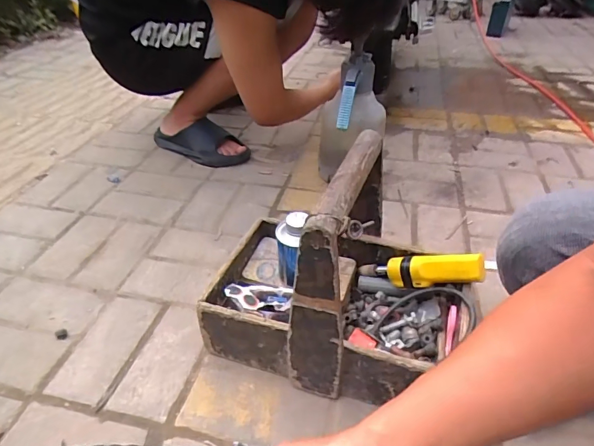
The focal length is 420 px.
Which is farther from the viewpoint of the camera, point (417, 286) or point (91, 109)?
point (91, 109)

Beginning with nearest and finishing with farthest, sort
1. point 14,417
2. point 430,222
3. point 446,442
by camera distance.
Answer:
point 446,442
point 14,417
point 430,222

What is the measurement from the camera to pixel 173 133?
1.096m

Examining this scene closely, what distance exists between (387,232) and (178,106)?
0.627m

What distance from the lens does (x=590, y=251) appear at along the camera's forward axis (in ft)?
1.022

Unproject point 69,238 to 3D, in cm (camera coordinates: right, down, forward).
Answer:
(-45.1, 3.1, 83.3)

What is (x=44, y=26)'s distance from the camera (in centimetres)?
213.2

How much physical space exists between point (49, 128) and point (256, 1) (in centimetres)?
78.0

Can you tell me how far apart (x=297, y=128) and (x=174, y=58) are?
1.370 feet

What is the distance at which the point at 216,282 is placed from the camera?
0.608 m

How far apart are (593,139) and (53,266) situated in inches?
54.48

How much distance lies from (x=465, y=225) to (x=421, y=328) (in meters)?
0.356

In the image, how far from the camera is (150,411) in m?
0.549

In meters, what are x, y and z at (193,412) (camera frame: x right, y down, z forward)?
(-0.134, 0.246, 0.547)

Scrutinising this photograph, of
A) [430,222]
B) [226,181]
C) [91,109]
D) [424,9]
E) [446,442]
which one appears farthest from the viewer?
[424,9]

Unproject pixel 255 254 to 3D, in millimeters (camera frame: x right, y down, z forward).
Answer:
(-69, 52, 703)

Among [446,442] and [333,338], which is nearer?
[446,442]

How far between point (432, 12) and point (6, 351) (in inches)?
94.27

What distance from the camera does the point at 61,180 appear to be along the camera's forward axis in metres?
1.010

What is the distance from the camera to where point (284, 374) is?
1.916ft

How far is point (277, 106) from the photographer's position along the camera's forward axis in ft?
3.161

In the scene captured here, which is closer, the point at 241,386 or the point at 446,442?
the point at 446,442

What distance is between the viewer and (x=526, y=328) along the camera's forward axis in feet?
0.995
